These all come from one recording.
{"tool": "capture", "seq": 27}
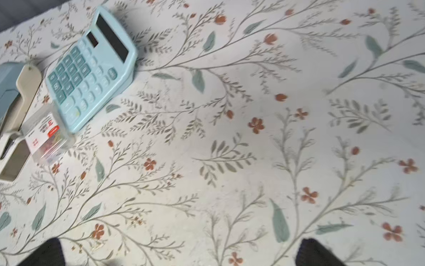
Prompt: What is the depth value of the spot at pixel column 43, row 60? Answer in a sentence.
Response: The distance between the lens and the spot at pixel column 43, row 60 is 37.3 cm.

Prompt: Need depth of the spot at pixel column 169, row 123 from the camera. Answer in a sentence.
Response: As far as I can tell, the spot at pixel column 169, row 123 is 29.1 cm from the camera.

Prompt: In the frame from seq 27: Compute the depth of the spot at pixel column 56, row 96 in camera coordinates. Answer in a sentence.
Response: As far as I can tell, the spot at pixel column 56, row 96 is 32.4 cm from the camera.

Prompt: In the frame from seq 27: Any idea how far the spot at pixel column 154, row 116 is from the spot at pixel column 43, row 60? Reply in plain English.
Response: Straight-line distance, the spot at pixel column 154, row 116 to the spot at pixel column 43, row 60: 24.8 cm.

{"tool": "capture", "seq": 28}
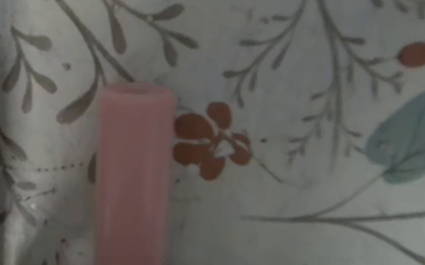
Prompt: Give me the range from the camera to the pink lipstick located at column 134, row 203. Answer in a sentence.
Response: The z-distance from the camera to the pink lipstick located at column 134, row 203 is 8.2 cm.

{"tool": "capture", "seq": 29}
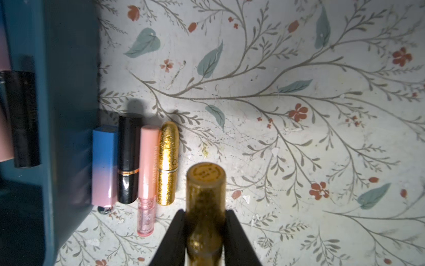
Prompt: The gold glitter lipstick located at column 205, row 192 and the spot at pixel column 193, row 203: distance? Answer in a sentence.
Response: The actual distance between the gold glitter lipstick located at column 205, row 192 and the spot at pixel column 193, row 203 is close to 0.8 cm.

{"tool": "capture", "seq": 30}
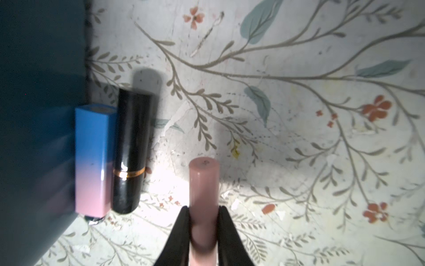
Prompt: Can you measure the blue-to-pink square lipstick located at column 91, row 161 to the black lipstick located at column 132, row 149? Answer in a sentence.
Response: From the blue-to-pink square lipstick located at column 91, row 161 to the black lipstick located at column 132, row 149 it is 2.6 cm.

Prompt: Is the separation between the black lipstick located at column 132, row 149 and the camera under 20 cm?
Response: Yes

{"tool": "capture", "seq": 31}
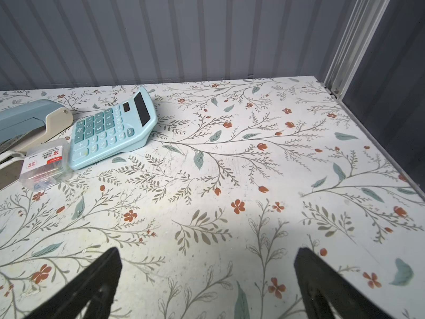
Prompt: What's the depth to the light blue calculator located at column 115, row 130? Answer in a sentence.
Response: In camera coordinates, the light blue calculator located at column 115, row 130 has a depth of 28.3 cm.

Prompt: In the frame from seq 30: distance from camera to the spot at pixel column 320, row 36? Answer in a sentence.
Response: From where the picture was taken, the spot at pixel column 320, row 36 is about 8.6 cm away.

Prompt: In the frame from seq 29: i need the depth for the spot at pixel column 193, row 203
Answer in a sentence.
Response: The spot at pixel column 193, row 203 appears at a camera distance of 7.6 cm.

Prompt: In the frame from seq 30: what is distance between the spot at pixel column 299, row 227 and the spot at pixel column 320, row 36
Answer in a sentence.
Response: The real-world distance between the spot at pixel column 299, row 227 and the spot at pixel column 320, row 36 is approximately 12.8 cm.

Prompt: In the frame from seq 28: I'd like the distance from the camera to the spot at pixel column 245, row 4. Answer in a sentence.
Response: The spot at pixel column 245, row 4 sits 8.7 cm from the camera.

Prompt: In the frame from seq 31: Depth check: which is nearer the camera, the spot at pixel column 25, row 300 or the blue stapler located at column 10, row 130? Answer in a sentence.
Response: Of the two, the spot at pixel column 25, row 300 and the blue stapler located at column 10, row 130, the one nearest the camera is the spot at pixel column 25, row 300.

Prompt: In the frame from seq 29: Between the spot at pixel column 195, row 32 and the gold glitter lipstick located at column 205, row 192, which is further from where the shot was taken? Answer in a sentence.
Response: Of the pair the gold glitter lipstick located at column 205, row 192 and the spot at pixel column 195, row 32, the one farther out is the spot at pixel column 195, row 32.

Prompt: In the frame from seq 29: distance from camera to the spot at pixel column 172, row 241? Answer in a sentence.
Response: Measured from the camera, the spot at pixel column 172, row 241 is 7.3 cm away.

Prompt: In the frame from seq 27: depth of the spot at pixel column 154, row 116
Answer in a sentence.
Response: The spot at pixel column 154, row 116 appears at a camera distance of 29.8 cm.

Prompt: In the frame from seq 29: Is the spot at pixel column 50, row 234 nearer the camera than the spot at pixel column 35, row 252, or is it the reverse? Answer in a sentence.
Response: From the camera's viewpoint, the closer of the spot at pixel column 50, row 234 and the spot at pixel column 35, row 252 is the spot at pixel column 50, row 234.

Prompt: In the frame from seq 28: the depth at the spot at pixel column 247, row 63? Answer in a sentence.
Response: In camera coordinates, the spot at pixel column 247, row 63 has a depth of 9.1 cm.

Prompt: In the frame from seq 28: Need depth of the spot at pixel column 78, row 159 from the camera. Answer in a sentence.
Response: The spot at pixel column 78, row 159 has a depth from the camera of 8.7 cm.

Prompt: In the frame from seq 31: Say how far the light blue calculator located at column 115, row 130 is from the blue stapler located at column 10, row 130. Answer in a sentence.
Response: The Euclidean distance from the light blue calculator located at column 115, row 130 to the blue stapler located at column 10, row 130 measures 15.3 cm.

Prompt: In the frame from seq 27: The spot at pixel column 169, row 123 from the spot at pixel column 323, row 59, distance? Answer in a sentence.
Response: The spot at pixel column 169, row 123 and the spot at pixel column 323, row 59 sit about 18.8 cm from each other.

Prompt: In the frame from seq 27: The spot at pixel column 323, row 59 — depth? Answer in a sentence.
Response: In camera coordinates, the spot at pixel column 323, row 59 has a depth of 27.9 cm.

